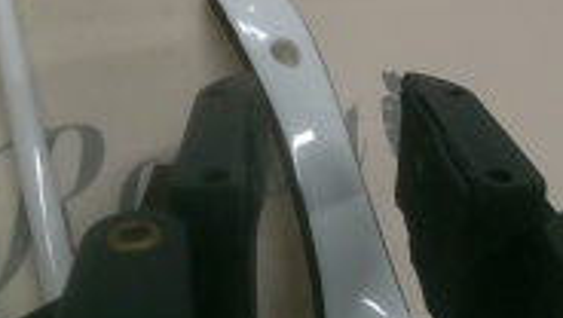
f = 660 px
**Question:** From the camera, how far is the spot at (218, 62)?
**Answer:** 0.123 metres

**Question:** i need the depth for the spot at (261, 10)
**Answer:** 0.126 metres

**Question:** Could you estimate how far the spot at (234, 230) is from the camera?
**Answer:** 0.070 metres

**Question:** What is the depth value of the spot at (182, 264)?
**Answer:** 0.064 metres

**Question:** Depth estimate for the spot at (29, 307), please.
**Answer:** 0.096 metres

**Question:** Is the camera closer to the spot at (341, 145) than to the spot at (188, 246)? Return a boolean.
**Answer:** false

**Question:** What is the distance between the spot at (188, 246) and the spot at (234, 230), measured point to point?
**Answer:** 0.005 metres

